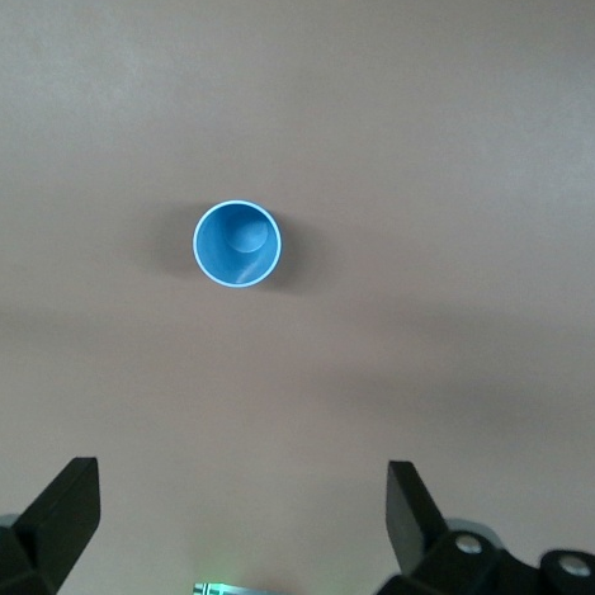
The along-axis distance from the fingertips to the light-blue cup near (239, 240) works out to 39 centimeters.
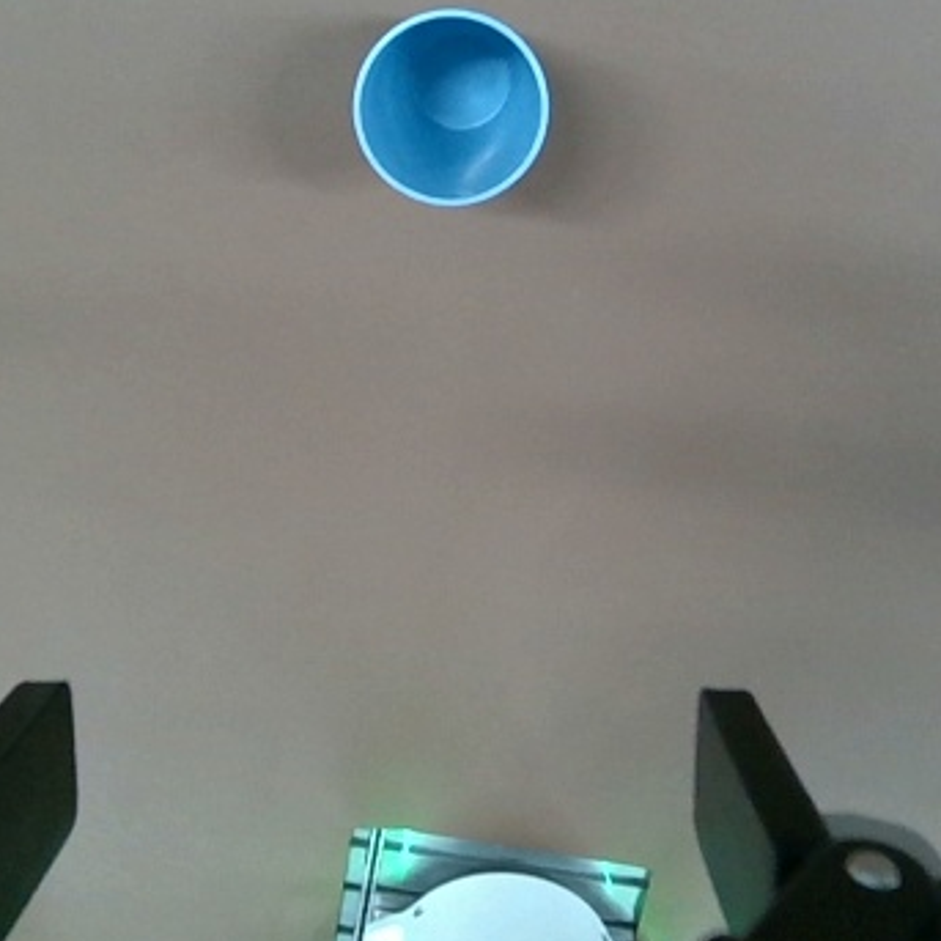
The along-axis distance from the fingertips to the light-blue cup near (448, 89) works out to 37 centimeters.
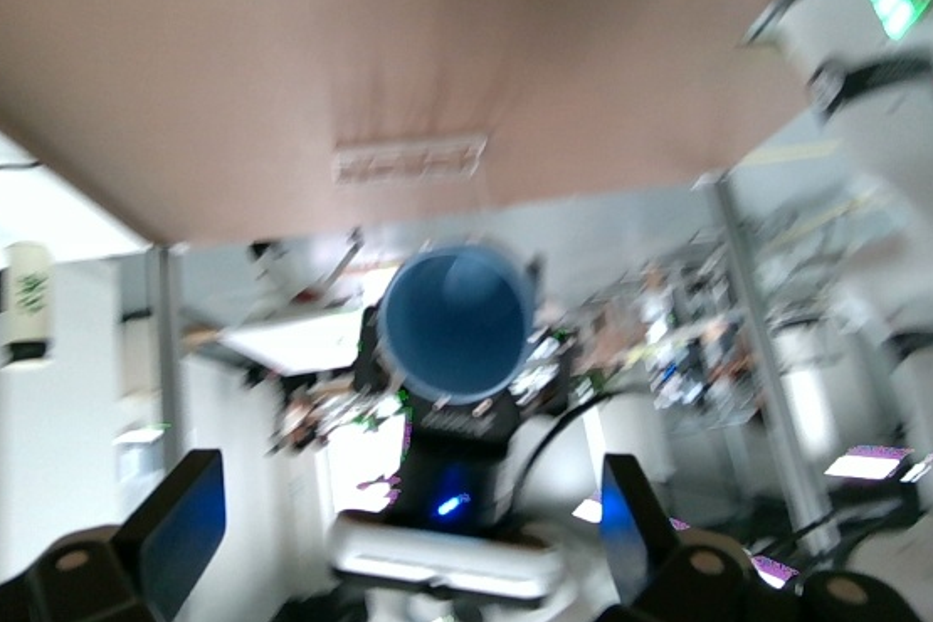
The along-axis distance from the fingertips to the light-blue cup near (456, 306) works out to 20 centimeters.
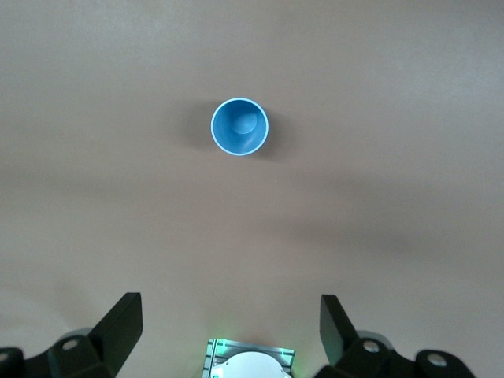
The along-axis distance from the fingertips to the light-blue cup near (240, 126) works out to 37 centimeters.
